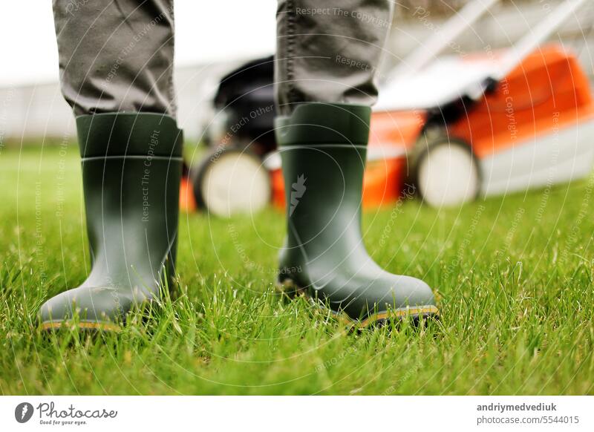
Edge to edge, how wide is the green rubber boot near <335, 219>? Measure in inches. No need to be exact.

about 5 inches

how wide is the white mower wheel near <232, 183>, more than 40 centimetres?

nope

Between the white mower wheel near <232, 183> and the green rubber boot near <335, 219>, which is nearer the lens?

the green rubber boot

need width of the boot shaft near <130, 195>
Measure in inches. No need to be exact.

about 5 inches

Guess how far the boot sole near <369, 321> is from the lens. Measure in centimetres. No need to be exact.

about 124 centimetres

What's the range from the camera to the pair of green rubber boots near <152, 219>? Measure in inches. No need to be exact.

about 51 inches

